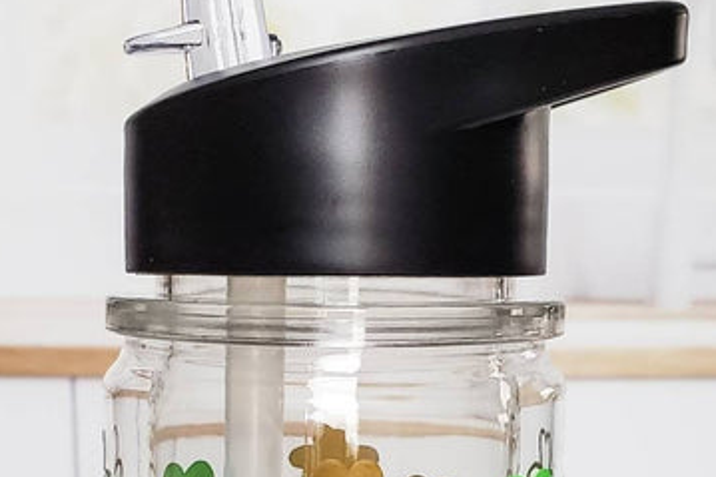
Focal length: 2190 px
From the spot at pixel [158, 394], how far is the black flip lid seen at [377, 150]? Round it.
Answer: Around 8 cm.
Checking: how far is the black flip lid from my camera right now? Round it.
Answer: It's roughly 35 cm from the lens.
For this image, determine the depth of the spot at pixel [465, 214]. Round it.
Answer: Estimated at 36 cm.
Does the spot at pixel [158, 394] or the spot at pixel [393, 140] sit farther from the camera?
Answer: The more distant is the spot at pixel [158, 394].
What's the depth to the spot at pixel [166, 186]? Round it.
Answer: Its depth is about 36 cm.
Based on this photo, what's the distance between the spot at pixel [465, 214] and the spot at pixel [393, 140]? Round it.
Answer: Around 2 cm.
